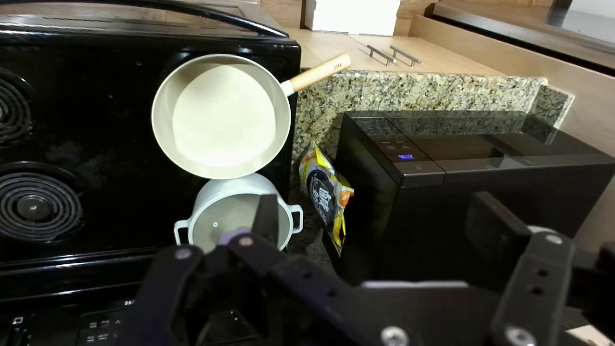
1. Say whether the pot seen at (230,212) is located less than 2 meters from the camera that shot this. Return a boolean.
true
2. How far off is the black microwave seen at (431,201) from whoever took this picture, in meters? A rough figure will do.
0.74
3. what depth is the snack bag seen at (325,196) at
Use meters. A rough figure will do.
0.86
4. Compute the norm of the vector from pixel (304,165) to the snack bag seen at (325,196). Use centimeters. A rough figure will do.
14
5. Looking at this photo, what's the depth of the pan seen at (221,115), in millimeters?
834
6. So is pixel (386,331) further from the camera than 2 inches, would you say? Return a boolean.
true
